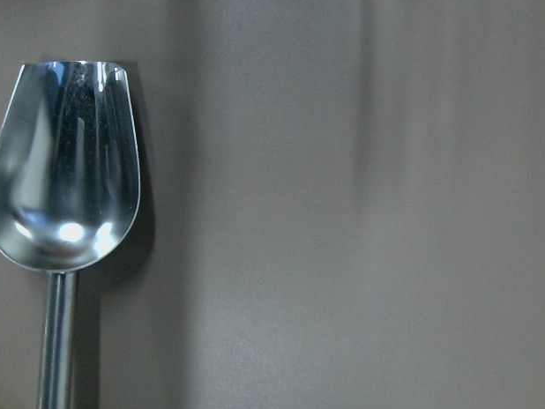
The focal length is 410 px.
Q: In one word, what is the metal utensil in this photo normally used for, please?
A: Scooping
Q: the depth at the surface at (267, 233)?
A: 30.1 centimetres
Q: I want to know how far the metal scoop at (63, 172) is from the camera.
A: 26.6 centimetres
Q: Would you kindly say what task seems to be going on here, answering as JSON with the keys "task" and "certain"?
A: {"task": "possibly picking up the metal scoop from the grey surface", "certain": false}
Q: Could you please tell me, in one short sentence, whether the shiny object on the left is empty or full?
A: It is empty.
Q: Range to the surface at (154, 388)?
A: 30.2 centimetres
